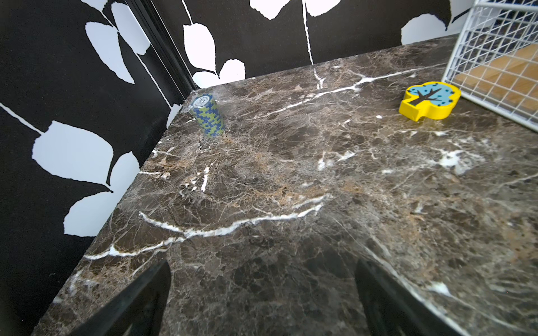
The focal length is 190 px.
So is the small tree-shaped token at column 430, row 99 left of the fingers, or right of them? Tell me briefly.
Answer:
Hmm, right.
Robot self-check: advance 9 centimetres in gripper direction; still short of the small tree-shaped token at column 430, row 99?
Answer:
Yep
on the wrist cam picture how far up or down is the small tree-shaped token at column 430, row 99 from where the fingers aim
Tell me briefly.
Answer:
You need 5.2 centimetres up.
